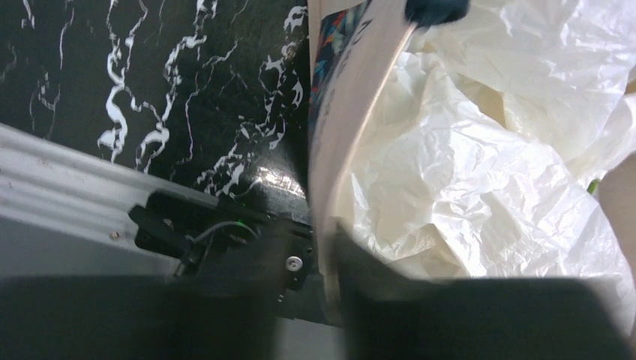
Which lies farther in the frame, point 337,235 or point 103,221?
point 103,221

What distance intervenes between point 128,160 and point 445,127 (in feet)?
1.019

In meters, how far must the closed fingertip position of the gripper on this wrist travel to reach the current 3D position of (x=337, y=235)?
0.035

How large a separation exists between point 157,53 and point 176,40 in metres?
0.023

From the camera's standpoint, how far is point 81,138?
32.2 centimetres

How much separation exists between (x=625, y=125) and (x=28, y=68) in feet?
1.545

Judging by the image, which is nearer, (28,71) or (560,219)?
(560,219)

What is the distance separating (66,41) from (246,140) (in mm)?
188

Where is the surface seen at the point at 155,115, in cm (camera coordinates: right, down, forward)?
(-16.0, -6.9, 32.9)

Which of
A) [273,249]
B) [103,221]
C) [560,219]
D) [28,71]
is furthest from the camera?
[103,221]

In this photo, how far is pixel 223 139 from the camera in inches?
13.64

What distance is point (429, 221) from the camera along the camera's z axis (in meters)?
0.158

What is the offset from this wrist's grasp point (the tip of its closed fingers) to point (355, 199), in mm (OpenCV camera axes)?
(25, -9, 17)

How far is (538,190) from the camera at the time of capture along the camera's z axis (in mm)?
162

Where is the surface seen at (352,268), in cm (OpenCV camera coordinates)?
(1.1, 2.2, 8.6)

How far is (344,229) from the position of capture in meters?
0.121

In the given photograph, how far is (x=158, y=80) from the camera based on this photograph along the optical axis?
0.321m

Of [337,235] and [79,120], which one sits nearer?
[337,235]

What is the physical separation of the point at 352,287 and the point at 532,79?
183 mm

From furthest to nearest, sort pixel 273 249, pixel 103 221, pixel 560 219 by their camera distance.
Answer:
pixel 103 221
pixel 560 219
pixel 273 249

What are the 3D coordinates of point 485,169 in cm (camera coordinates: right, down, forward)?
(8.7, -0.7, 16.2)

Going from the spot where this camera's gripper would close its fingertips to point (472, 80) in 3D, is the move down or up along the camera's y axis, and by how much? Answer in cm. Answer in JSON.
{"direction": "up", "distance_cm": 7.8}

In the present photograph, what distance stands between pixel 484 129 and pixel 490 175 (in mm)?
25

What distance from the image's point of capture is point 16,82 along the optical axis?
301 mm

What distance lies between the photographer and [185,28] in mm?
314

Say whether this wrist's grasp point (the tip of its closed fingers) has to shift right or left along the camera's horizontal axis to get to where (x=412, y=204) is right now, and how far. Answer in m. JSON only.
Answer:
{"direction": "right", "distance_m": 0.052}

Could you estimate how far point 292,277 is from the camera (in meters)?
0.395
